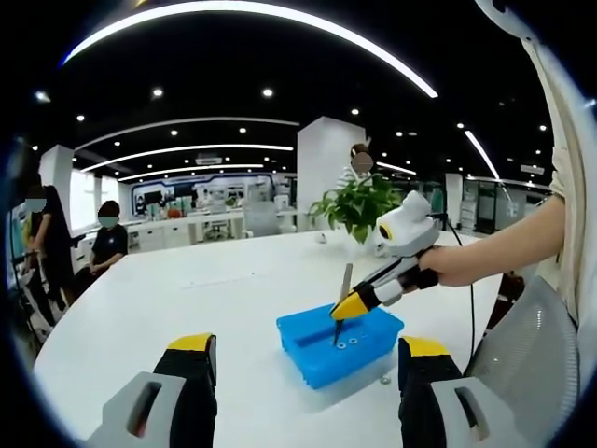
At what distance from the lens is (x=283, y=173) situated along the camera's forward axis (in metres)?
5.155

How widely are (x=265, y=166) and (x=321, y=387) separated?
5.462 meters

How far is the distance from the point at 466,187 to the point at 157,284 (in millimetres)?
6427

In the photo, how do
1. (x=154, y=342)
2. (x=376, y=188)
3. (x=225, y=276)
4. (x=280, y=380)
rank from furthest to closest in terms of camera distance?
(x=376, y=188) > (x=225, y=276) > (x=154, y=342) > (x=280, y=380)

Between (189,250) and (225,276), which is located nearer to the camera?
(225,276)

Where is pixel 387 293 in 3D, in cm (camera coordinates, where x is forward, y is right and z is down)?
(22.1, 9.4, 6.2)

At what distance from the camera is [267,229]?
2216 mm

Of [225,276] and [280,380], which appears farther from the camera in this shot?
[225,276]

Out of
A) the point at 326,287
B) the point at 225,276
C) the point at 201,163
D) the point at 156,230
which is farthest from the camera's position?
the point at 201,163

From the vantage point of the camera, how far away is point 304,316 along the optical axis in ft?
0.999

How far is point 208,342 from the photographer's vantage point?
89mm

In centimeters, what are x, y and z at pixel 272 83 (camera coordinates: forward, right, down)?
(218.8, -55.1, -235.6)

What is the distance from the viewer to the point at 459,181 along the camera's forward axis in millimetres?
4244

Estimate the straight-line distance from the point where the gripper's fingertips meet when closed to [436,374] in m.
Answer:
0.078

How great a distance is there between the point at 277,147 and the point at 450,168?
4.802m

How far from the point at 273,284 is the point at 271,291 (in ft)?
0.157

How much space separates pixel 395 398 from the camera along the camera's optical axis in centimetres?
17.6

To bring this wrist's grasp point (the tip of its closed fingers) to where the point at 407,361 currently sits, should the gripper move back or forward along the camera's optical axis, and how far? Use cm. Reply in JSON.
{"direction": "back", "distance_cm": 4.1}

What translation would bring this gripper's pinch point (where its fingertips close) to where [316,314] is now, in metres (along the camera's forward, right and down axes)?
(0.200, 0.008, 0.062)

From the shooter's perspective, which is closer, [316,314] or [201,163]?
[316,314]

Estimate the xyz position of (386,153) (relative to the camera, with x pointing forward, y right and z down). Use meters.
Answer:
(4.558, 2.027, -2.343)

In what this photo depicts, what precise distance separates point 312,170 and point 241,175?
254.7cm

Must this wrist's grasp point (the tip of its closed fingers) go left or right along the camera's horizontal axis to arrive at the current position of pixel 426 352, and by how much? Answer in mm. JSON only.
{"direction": "right", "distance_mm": 52}

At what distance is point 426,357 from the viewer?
67 mm

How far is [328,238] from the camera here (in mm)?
1130

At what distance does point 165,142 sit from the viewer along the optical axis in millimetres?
3342

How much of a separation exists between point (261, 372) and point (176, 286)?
0.422 meters
